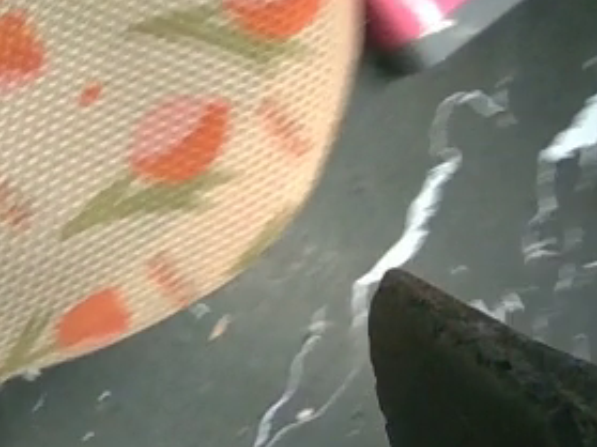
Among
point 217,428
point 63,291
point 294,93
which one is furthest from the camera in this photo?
point 217,428

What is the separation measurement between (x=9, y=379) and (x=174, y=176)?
76 millimetres

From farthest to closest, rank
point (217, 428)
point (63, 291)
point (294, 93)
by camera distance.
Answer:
point (217, 428) > point (294, 93) > point (63, 291)

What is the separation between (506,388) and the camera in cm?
10.4

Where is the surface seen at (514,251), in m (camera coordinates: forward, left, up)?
(0.307, -0.065, -0.008)

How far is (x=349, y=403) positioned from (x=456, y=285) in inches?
1.94

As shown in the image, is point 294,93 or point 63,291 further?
point 294,93

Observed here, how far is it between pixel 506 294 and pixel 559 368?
20.2 cm

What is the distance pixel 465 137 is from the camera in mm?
301

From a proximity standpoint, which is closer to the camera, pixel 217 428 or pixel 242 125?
pixel 242 125

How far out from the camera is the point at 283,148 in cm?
25.5

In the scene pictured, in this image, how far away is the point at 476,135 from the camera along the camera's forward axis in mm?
302

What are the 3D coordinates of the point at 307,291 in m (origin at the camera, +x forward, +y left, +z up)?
(0.284, -0.001, -0.020)

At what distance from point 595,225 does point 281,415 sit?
11.8cm

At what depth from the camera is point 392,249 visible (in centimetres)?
29.3

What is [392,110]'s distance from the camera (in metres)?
0.29

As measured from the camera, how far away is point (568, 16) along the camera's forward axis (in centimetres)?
31.3

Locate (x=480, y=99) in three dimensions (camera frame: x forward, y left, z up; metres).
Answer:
(0.302, -0.054, 0.039)

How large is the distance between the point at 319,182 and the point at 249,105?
4.6 centimetres

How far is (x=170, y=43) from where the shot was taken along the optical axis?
0.23 metres

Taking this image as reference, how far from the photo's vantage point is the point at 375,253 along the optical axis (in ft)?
0.96

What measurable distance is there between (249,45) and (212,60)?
0.41 inches
